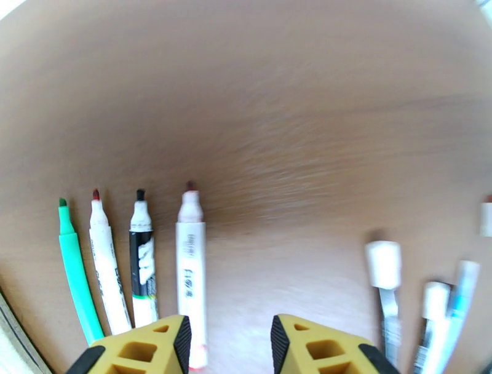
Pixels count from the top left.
If this photo were printed as a transparency, would the green pen @ (69, 239) appear on the right or left when viewed face-down?
right
Moving the white pen @ (99, 231) away from the photo's centre by pushing: which side is the pusher on, right or left?
right
Turning the picture a quarter turn clockwise, is the white pen @ (99, 231) then above or below the white cap @ (383, 254)?
above
Is the claim 'the green pen @ (69, 239) is not on the right side of the photo' correct?
yes
If this photo were mirrored horizontally, on which side of the white cap @ (383, 254) would the gripper appear, left or right?
right
